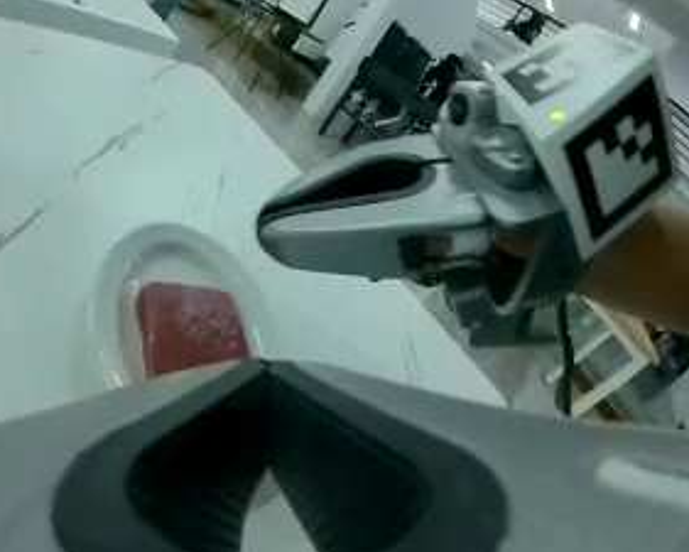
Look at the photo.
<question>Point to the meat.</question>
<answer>(192, 325)</answer>
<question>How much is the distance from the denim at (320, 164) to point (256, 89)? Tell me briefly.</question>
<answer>I don't see the denim anywhere in the frame.</answer>
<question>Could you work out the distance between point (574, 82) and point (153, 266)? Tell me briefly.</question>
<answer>Point (574, 82) and point (153, 266) are 26.5 centimeters apart.</answer>
